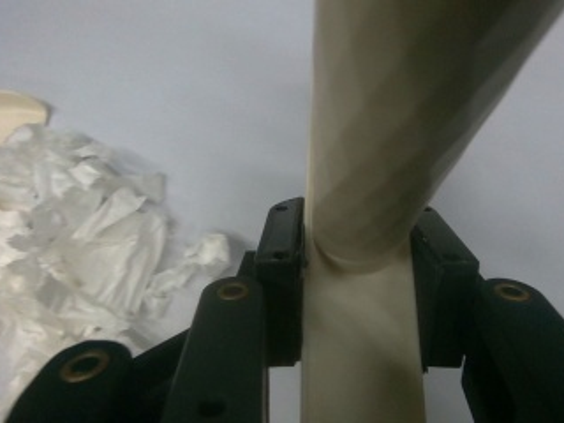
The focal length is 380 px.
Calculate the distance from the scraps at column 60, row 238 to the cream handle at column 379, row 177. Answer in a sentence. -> In the real scene, the scraps at column 60, row 238 and the cream handle at column 379, row 177 are separated by 16.4 cm, point to point.
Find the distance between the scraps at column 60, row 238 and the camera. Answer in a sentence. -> Measured from the camera, the scraps at column 60, row 238 is 17.6 cm away.
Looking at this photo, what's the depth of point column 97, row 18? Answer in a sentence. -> Point column 97, row 18 is at a depth of 27.1 cm.
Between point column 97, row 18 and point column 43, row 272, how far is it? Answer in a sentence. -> distance from point column 43, row 272 to point column 97, row 18 is roughly 19.2 cm
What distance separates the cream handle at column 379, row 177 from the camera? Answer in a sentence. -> The cream handle at column 379, row 177 lies at roughly 5.8 cm from the camera.
